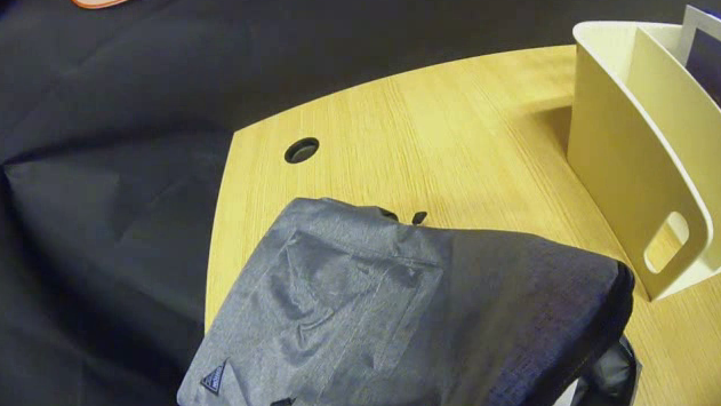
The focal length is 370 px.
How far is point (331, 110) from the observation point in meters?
0.587

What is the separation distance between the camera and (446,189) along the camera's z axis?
41.1 centimetres

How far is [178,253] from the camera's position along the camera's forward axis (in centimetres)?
68.5

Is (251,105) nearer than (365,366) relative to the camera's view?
No

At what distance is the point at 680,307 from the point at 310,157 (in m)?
0.510

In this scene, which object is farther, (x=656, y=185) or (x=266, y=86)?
(x=266, y=86)

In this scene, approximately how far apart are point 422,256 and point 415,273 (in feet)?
0.064

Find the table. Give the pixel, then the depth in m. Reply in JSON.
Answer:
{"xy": [443, 142], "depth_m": 0.460}

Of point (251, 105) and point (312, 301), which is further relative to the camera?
point (251, 105)

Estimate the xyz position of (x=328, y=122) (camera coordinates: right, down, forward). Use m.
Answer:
(-0.054, -0.144, 0.568)

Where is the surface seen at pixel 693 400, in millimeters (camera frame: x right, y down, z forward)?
(291, 187, 174)

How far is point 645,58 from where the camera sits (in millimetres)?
262

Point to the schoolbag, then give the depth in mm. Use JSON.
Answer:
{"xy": [386, 335], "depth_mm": 287}

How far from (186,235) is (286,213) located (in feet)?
1.237

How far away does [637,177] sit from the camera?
0.245 metres

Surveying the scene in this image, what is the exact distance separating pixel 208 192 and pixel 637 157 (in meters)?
0.681

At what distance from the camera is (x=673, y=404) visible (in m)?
0.182

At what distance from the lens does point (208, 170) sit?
0.688 metres

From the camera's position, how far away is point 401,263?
0.329 meters
